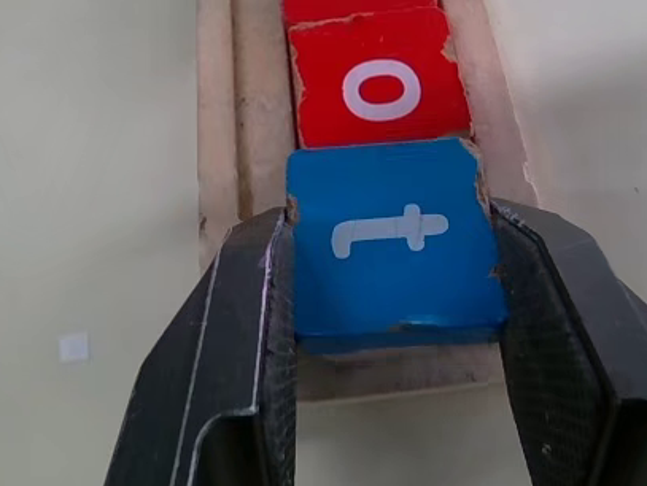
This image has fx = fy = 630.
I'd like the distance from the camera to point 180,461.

Roughly 5.6 cm from the viewpoint.

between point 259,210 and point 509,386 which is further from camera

Point 259,210 is the more distant one.

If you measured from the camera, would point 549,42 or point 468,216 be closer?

I'd say point 468,216.

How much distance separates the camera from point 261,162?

11.4 cm.

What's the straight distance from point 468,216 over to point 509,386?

Close to 2.4 cm.

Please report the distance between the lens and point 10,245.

Point 10,245 sits about 11.7 cm away.

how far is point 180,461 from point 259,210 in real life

They're about 6.0 cm apart.

